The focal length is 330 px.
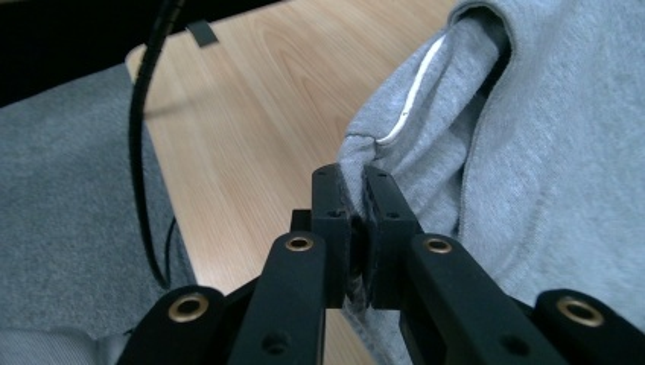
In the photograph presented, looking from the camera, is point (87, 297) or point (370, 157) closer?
point (370, 157)

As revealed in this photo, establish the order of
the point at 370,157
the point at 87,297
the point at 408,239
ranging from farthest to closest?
the point at 87,297 > the point at 370,157 > the point at 408,239

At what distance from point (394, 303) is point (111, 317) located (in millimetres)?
925

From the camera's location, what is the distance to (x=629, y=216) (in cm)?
19.5

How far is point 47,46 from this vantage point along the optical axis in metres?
1.070

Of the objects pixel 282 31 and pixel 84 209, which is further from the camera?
pixel 84 209

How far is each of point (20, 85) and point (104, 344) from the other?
1.310m

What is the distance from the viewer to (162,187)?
0.958 meters

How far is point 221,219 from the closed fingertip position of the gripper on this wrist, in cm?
13.2

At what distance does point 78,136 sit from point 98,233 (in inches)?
16.38

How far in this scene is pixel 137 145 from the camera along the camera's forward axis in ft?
0.905

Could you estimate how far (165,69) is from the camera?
31.5 centimetres

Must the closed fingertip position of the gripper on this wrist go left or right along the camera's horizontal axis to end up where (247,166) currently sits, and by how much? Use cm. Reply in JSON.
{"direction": "left", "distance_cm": 6.4}

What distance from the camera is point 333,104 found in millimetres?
279

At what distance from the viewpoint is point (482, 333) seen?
4.8 cm

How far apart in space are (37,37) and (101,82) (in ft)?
0.793

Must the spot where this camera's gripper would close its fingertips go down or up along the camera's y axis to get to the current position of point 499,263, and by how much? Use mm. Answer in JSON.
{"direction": "down", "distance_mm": 38}

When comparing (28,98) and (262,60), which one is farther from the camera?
(28,98)

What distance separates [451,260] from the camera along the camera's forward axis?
2.59 inches

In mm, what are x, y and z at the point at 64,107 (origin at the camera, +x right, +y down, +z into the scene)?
(-936, -273, 1193)

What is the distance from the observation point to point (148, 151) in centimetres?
102.9

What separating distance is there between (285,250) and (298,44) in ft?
0.992

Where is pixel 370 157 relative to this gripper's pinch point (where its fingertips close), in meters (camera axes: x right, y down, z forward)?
(0.011, -0.017, 0.021)

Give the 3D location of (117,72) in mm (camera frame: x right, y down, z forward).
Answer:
(-804, -434, 1294)

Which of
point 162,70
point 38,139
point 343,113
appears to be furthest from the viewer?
point 38,139

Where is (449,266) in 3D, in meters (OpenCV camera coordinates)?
(0.025, 0.016, 0.064)

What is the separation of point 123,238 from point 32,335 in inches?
30.08
